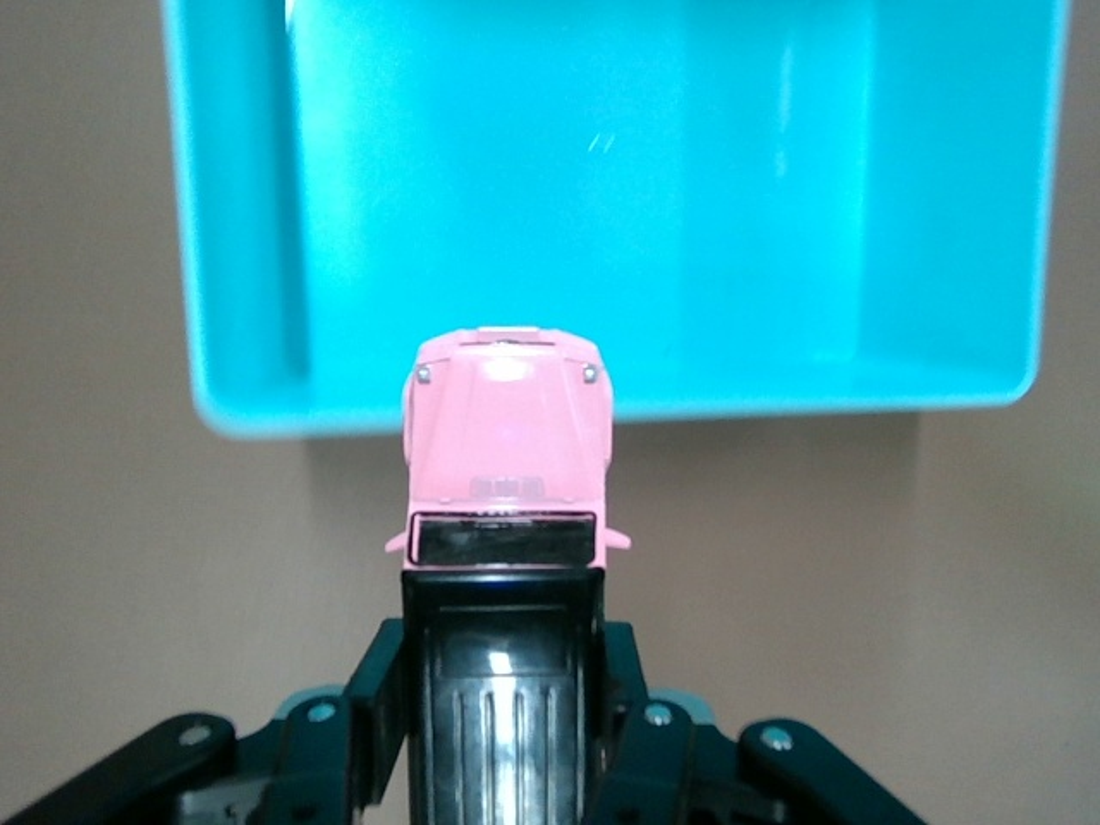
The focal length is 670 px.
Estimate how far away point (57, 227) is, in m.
0.283
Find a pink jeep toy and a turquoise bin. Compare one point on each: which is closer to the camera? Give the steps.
Pink jeep toy: at (509, 439), depth: about 16.2 cm
Turquoise bin: at (241, 226), depth: about 23.9 cm
Compare the depths: 16.2 < 23.9
Answer: pink jeep toy
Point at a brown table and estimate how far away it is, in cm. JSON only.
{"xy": [103, 568], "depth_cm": 30.2}
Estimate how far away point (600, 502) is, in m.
0.164
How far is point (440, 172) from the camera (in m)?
0.314
